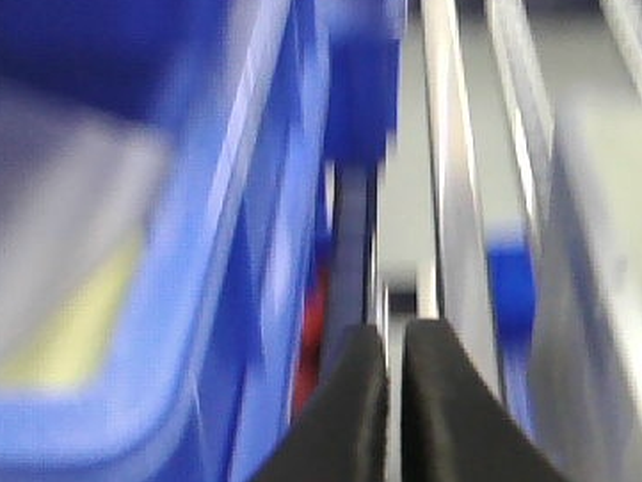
the point at (297, 143) distance from lens ... 21.0 in
the point at (369, 438) ↔ the point at (96, 313) distance ... 14.0 in
the point at (239, 157) observed depth ... 11.3 in
camera proximity the point at (473, 248) vs the point at (248, 274) ... the point at (248, 274)
